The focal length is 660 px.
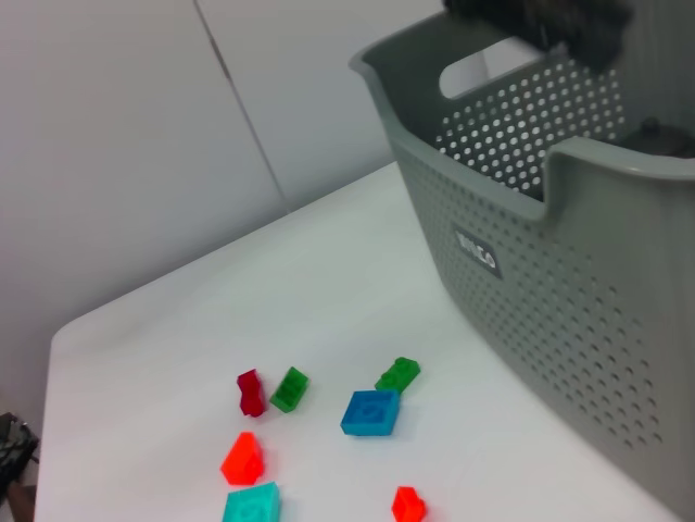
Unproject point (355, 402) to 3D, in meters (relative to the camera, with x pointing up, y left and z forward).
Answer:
(-0.092, -0.001, 0.437)

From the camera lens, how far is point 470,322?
0.479m

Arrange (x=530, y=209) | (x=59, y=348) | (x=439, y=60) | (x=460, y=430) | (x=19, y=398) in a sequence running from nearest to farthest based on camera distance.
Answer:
(x=530, y=209) → (x=460, y=430) → (x=439, y=60) → (x=59, y=348) → (x=19, y=398)

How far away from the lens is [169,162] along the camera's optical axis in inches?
29.72

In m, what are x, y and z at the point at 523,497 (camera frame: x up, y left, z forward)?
(-0.122, -0.089, 0.347)

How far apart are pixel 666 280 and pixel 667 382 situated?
2.04 inches

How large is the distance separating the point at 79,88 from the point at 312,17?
10.34 inches

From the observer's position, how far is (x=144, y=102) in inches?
28.44

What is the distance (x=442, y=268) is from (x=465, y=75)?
1.386 ft

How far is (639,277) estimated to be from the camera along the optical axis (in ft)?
0.752

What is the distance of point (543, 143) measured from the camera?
54.2 cm

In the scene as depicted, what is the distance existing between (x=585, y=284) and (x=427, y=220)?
19.2 centimetres

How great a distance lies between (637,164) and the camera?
7.66 inches

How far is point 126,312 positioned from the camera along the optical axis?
0.722 m

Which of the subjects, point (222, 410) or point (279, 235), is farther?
point (279, 235)

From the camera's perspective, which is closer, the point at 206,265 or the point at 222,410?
the point at 222,410

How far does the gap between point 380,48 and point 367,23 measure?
326 mm

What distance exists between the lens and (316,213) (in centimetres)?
76.8

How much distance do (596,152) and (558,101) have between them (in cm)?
34.7

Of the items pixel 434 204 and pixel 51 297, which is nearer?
pixel 434 204

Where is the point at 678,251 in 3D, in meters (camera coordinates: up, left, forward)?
(0.004, -0.100, 0.205)

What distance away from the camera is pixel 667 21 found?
488mm

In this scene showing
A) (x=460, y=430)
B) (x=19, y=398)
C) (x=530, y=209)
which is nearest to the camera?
(x=530, y=209)
